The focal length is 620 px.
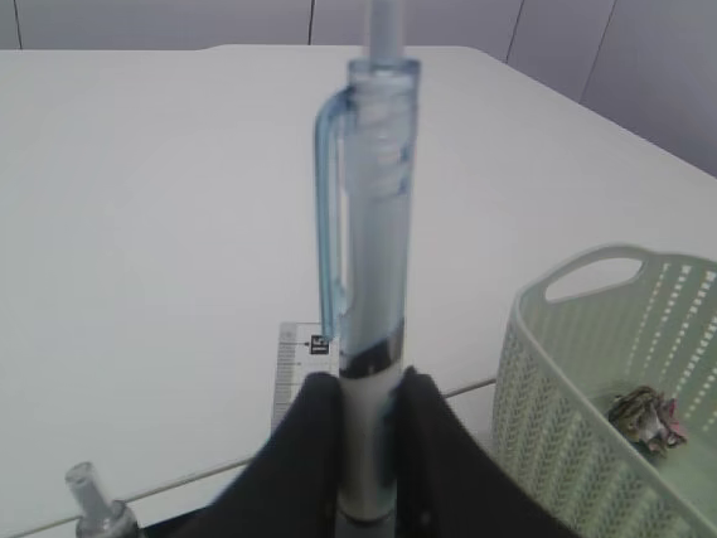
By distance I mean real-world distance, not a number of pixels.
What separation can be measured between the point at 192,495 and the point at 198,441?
0.028m

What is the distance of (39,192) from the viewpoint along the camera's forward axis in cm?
44.8

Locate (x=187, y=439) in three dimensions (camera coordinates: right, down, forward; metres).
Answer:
(-0.080, 0.079, 0.292)

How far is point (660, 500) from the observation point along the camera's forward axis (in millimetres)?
195

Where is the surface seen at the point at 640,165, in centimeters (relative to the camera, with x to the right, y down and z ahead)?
(29.9, -11.0, 65.8)

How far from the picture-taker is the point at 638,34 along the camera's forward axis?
2.875 ft

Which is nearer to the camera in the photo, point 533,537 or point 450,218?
point 533,537

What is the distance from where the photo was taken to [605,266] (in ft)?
1.568

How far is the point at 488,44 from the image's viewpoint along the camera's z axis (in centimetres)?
110.9

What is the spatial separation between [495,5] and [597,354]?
900 millimetres

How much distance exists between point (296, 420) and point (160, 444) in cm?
21.4

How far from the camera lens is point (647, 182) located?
2.052 feet

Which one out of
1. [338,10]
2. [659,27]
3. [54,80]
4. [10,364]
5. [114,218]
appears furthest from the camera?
[338,10]

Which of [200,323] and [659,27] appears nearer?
[200,323]

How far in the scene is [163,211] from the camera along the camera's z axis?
1.480 feet

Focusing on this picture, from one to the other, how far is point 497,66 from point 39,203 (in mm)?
675

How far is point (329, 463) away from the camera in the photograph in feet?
0.311

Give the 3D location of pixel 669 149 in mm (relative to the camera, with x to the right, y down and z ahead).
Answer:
(416, -160, 832)

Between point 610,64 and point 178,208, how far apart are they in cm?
74.4

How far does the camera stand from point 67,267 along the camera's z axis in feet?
1.254

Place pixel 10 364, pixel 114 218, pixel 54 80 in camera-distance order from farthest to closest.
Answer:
pixel 54 80 → pixel 114 218 → pixel 10 364

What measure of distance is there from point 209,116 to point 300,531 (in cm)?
57.7

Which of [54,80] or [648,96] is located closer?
[54,80]
